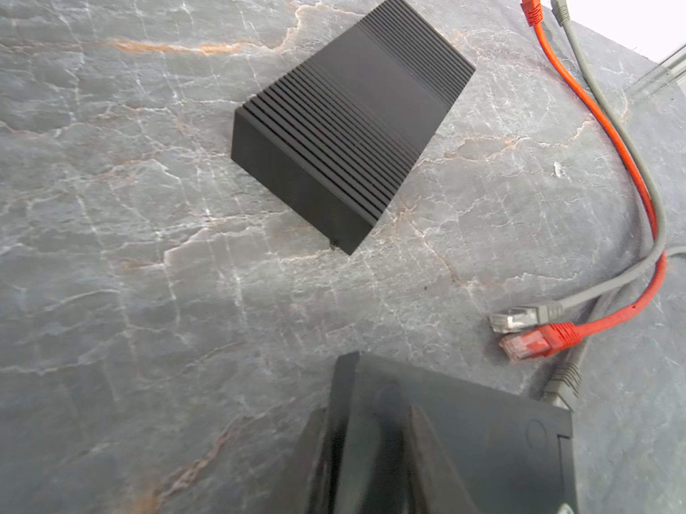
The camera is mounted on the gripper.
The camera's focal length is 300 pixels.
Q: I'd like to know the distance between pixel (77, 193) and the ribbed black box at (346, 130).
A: approx. 4.0 inches
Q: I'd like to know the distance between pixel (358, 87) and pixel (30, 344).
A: approx. 5.8 inches
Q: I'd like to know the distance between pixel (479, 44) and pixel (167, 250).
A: approx. 11.0 inches
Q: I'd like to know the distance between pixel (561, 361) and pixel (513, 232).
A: approx. 2.9 inches
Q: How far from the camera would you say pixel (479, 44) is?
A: approx. 9.8 inches
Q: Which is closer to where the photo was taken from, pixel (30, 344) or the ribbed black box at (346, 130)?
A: pixel (30, 344)
